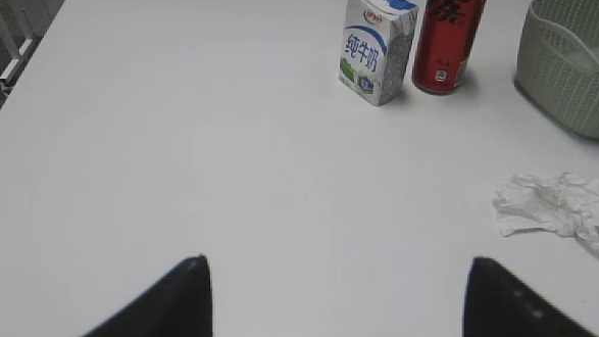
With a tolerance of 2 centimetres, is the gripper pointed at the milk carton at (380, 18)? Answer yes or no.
no
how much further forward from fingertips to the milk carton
approx. 36.3 centimetres
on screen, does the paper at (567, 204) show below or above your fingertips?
above
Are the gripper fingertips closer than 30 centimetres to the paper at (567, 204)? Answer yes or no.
no
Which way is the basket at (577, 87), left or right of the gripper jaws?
right
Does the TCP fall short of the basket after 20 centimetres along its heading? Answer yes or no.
yes
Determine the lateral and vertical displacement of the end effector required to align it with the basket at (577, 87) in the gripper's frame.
22.6 centimetres right, then 3.2 centimetres down
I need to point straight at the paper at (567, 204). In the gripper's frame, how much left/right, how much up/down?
19.9 centimetres right, then 11.5 centimetres down
